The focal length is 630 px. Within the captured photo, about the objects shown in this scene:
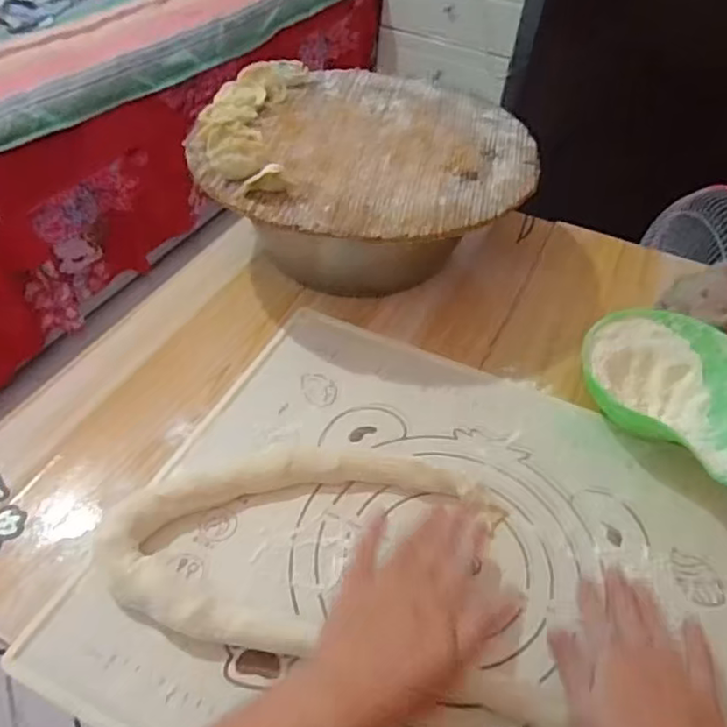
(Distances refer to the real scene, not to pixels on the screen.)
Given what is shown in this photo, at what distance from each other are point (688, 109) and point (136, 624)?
1049 mm

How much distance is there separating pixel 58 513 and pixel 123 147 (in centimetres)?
98.2

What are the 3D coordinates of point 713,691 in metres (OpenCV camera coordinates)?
(0.218, 0.205, 0.393)

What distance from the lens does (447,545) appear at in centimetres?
43.0

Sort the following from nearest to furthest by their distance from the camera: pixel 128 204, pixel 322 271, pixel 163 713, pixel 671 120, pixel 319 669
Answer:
pixel 319 669 → pixel 163 713 → pixel 322 271 → pixel 671 120 → pixel 128 204

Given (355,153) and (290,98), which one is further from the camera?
(290,98)

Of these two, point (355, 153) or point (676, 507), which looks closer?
point (676, 507)

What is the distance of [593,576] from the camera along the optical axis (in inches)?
18.50

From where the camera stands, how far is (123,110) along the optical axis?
1238 millimetres

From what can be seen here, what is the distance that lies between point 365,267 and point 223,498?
297 millimetres

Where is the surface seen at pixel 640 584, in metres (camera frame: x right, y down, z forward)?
(0.206, 0.164, 0.467)

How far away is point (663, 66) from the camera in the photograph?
39.00 inches

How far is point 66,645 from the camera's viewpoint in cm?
41.5

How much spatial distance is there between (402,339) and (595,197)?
66.0 cm

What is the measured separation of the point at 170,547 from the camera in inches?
18.47

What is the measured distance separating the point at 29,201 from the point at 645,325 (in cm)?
103.2

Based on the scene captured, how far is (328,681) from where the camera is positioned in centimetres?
33.4

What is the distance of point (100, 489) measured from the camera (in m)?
0.502

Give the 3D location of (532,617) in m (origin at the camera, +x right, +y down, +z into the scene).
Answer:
(0.120, 0.181, 0.449)

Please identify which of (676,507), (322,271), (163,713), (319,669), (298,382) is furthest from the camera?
(322,271)

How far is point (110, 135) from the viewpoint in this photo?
123.0cm

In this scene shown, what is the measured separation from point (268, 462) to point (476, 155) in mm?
387

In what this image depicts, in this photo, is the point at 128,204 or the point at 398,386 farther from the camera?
the point at 128,204
